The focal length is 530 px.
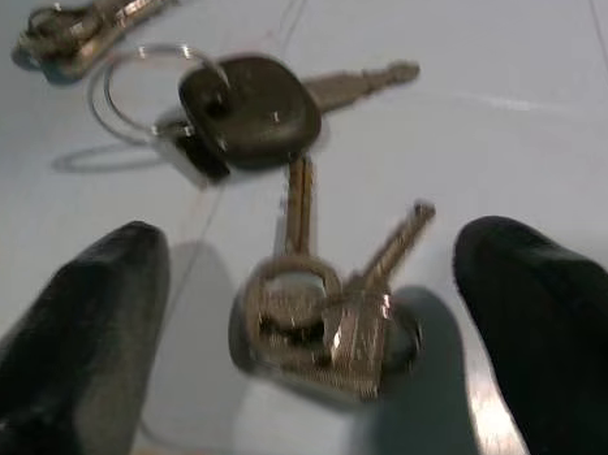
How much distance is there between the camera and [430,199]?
0.421 feet

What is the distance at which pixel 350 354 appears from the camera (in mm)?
96

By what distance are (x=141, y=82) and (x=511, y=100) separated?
4.24 inches

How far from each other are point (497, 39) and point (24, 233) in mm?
156

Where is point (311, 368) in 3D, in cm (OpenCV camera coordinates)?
(0.1, 2.5, 9.4)

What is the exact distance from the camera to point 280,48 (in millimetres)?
156

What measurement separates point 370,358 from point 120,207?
65mm

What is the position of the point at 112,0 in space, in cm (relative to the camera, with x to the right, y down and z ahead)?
(-5.6, -6.7, 14.9)

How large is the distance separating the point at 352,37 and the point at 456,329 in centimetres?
10.0

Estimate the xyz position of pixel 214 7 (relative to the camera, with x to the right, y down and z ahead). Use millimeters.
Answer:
(-29, -70, 164)

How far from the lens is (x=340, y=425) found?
0.312 feet

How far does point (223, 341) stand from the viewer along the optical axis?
4.02 inches

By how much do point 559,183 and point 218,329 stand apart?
0.095 metres

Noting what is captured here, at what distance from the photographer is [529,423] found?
0.277 ft

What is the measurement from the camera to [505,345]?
90mm

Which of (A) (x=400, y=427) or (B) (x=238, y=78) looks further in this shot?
(B) (x=238, y=78)

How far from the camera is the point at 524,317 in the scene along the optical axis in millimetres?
82

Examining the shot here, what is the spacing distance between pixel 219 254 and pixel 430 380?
0.164ft

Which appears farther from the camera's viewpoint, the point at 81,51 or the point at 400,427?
the point at 81,51

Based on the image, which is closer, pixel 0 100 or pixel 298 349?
pixel 298 349

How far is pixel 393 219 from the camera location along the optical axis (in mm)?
124
